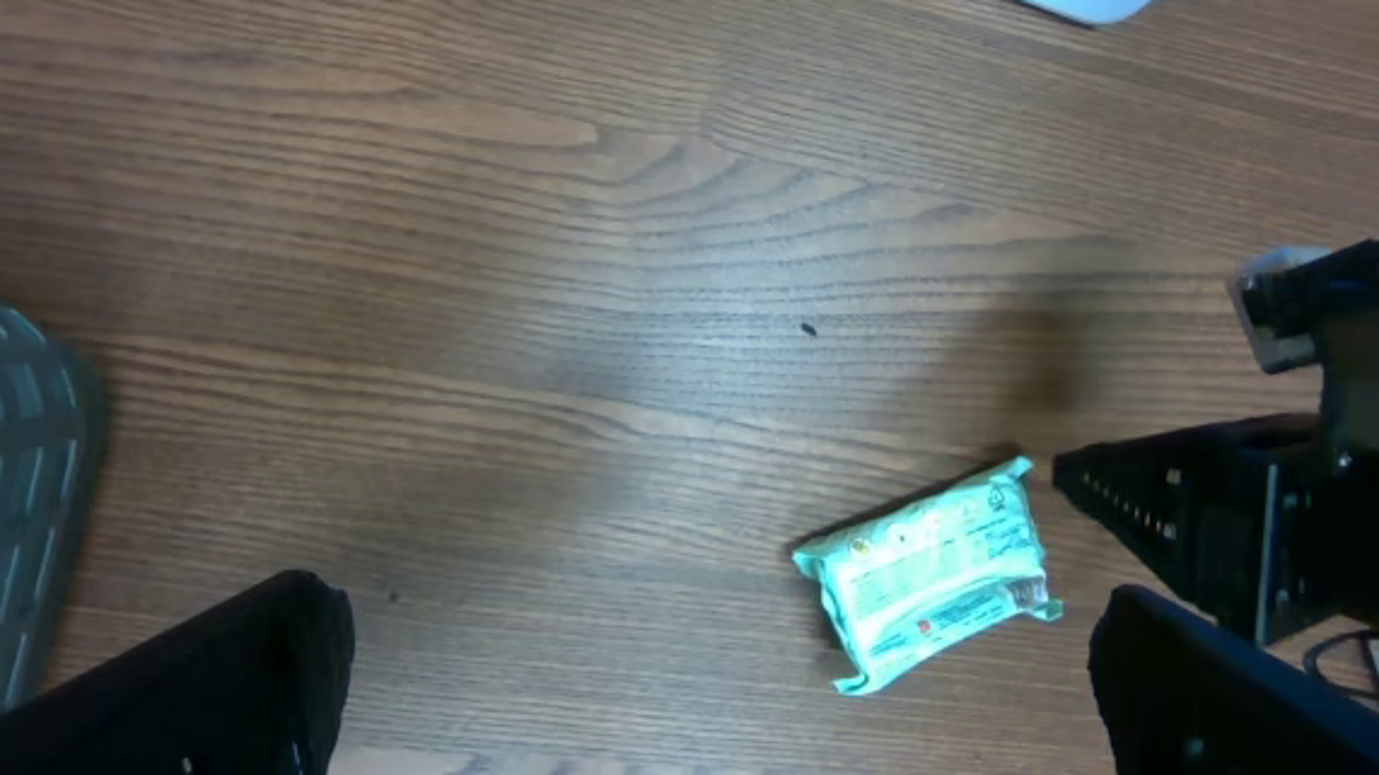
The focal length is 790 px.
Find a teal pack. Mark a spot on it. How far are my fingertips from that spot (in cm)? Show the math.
Where the fingertips would meet: at (709, 620), depth: about 9.5 cm
Teal pack: at (931, 573), depth: about 36.4 cm
Forward = object depth - fingertip depth = 36.4 - 9.5 = 26.9 cm
Right of the fingertips: about 10.0 cm
Down from the fingertips: about 7.3 cm
Total distance = sqrt(forward^2 + right^2 + down^2) = sqrt(26.9^2 + 10.0^2 + 7.3^2) = 29.6 cm
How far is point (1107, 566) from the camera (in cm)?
40.4
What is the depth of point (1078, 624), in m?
0.400
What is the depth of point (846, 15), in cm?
38.0
